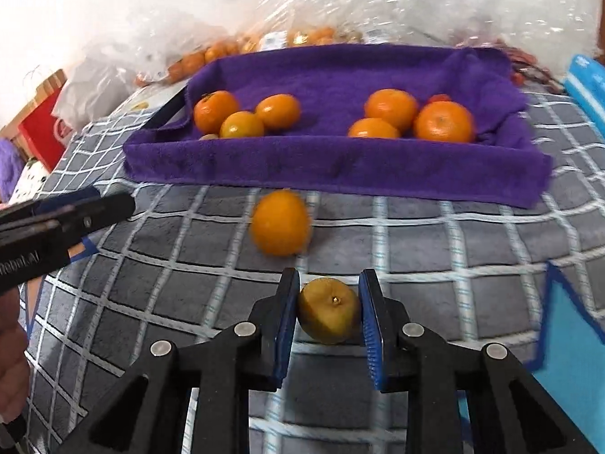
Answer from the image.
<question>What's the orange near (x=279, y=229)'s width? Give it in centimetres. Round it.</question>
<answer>3 cm</answer>
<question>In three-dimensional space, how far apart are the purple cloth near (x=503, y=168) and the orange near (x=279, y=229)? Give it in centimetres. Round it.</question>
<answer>14 cm</answer>
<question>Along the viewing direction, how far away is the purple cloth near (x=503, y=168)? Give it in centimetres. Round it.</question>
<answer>14 cm</answer>
